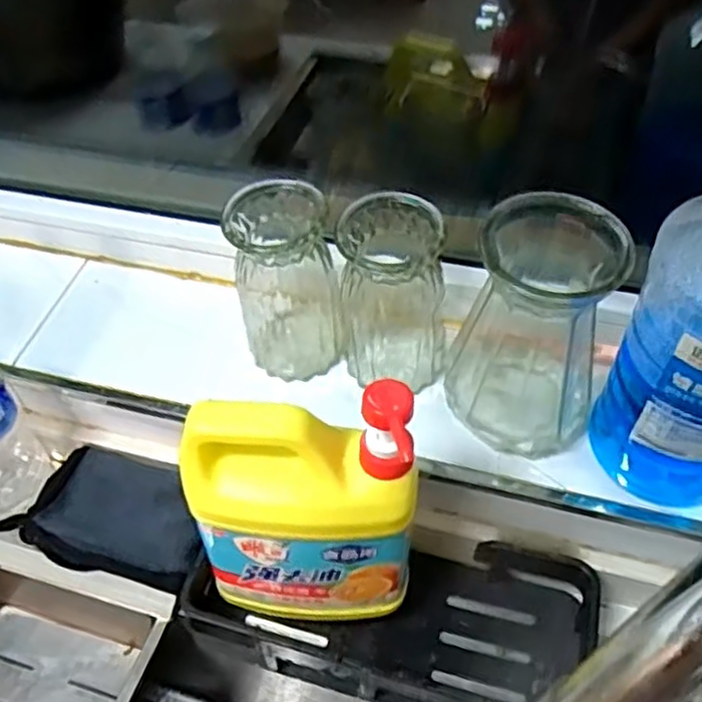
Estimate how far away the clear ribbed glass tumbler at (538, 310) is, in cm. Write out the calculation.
Opposite edges: (574, 195), (498, 451)
Physical size ≈ 18.6 cm
Size in the image = √((574 - 498)² + (451 - 195)²) = 267 px
Focal length ≈ 700 px
Depth = focal length · physical size / size in the image = 700 · 18.6 / 267 = 48.8 cm
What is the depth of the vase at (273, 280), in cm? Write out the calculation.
Opposite edges: (269, 179), (300, 381)
Physical size ≈ 16.0 cm
Size in the image = √((300 - 269)² + (381 - 179)²) = 204 px
Depth = focal length · physical size / size in the image = 700 · 16.0 / 204 = 54.9 cm
